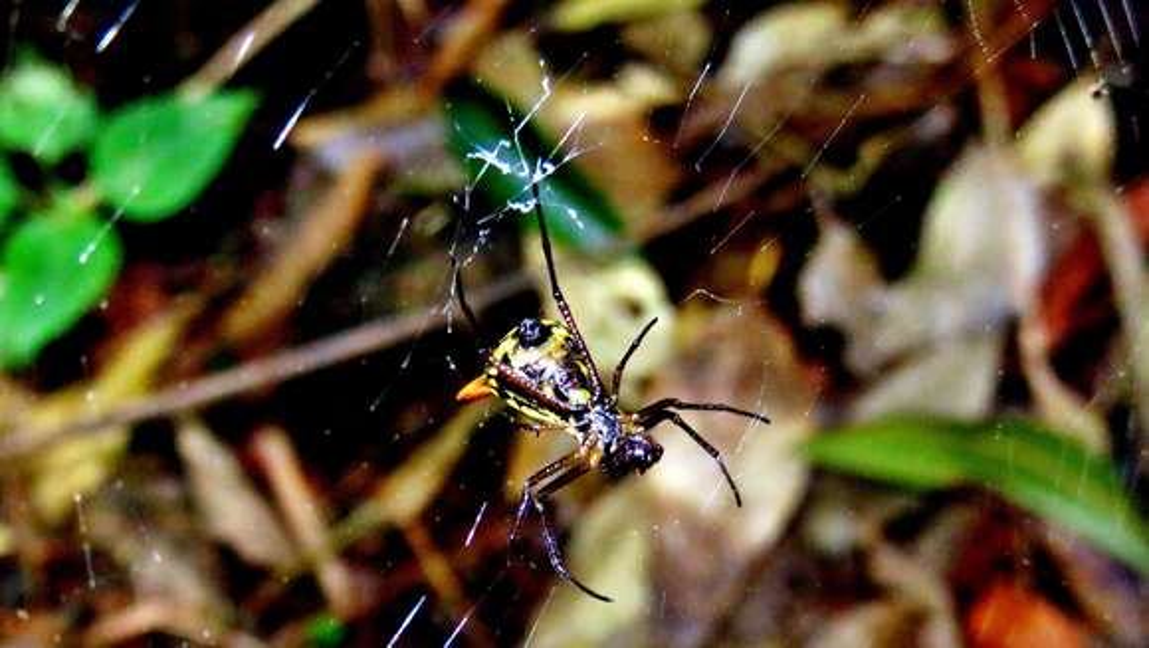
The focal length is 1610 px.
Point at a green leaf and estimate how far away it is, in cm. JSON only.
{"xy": [523, 165], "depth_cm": 9.6}
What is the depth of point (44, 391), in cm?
10.5
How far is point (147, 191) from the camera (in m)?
0.095
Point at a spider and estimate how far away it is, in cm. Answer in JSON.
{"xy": [575, 405], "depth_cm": 8.3}
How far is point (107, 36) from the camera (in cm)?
11.0
